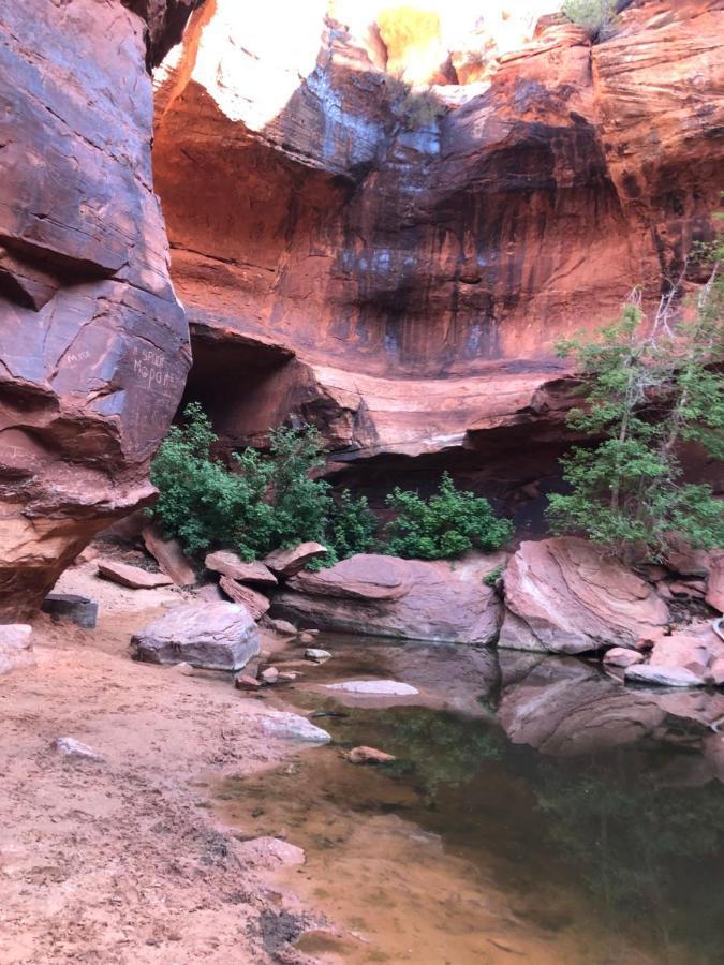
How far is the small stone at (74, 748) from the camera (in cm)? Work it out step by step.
Opposite edges: (55, 748), (99, 756)
Real size: about 23.0 cm
Size in pixels = sqrt((99 - 55)^2 + (756 - 748)^2) = 45 px
Focal length: about 640 px
Distance = focal length * real size / size in pixels = 640 * 23.0 / 45 = 327.1 cm
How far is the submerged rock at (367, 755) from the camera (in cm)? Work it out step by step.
Opposite edges: (344, 755), (394, 756)
Real size: about 33.7 cm
Size in pixels = sqrt((394 - 344)^2 + (756 - 755)^2) = 50 px
Distance = focal length * real size / size in pixels = 640 * 33.7 / 50 = 431.4 cm
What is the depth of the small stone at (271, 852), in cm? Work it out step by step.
Opposite edges: (240, 852), (305, 853)
Real size: about 27.7 cm
Size in pixels = sqrt((305 - 240)^2 + (853 - 852)^2) = 65 px
Distance = focal length * real size / size in pixels = 640 * 27.7 / 65 = 272.7 cm
